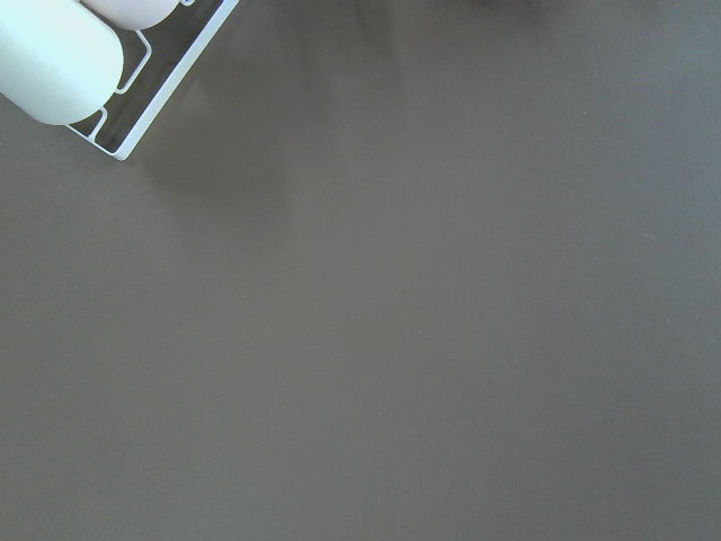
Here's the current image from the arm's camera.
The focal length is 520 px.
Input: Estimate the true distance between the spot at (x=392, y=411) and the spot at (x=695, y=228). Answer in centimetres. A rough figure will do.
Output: 25 centimetres or so.
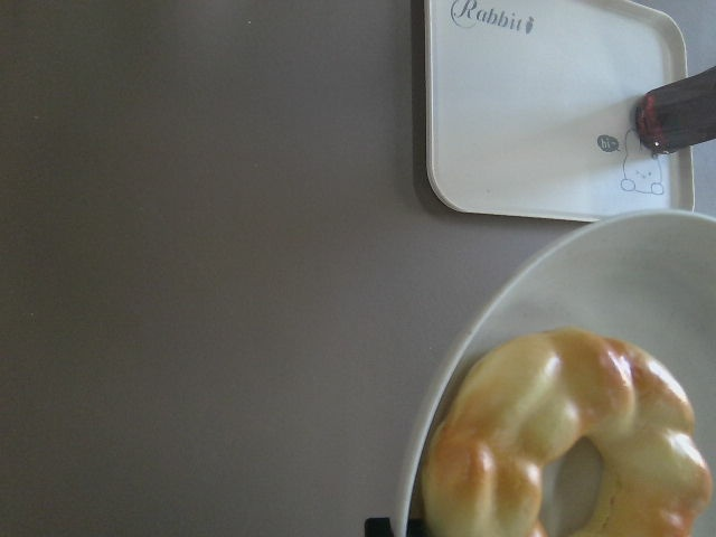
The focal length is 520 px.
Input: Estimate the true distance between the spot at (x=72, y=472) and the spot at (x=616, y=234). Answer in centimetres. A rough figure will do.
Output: 31 centimetres or so.
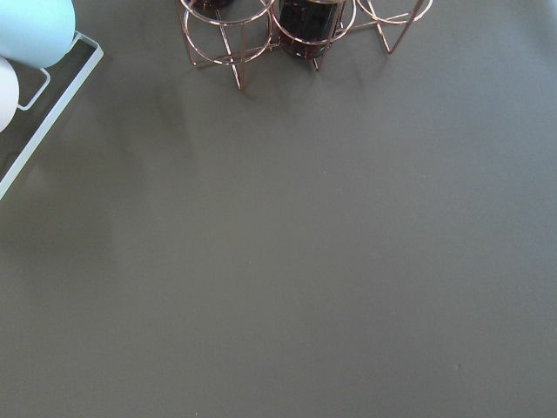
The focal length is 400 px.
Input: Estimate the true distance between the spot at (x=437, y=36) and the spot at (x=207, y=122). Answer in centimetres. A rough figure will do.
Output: 29 centimetres or so.
